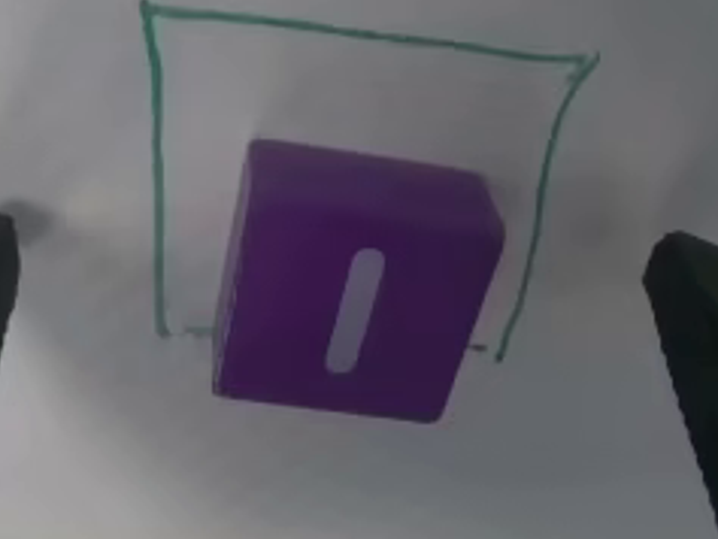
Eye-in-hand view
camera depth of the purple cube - 11.2 cm
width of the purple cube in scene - 3.0 cm
